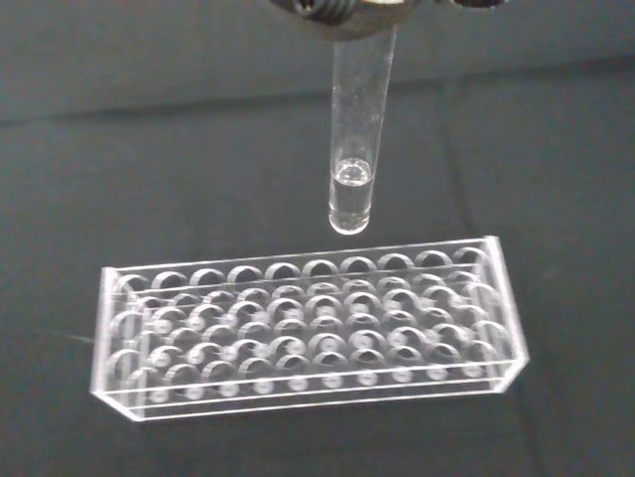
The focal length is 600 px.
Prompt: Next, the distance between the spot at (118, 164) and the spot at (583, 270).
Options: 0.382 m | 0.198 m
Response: 0.382 m

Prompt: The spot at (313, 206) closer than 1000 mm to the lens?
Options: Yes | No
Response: Yes

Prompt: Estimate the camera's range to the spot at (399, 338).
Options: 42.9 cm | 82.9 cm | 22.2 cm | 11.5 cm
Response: 42.9 cm

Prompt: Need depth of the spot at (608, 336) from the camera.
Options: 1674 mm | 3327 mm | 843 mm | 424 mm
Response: 424 mm

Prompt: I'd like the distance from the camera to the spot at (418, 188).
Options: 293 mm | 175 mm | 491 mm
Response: 491 mm

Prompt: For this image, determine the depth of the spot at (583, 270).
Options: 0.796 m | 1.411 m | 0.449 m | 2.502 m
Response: 0.449 m

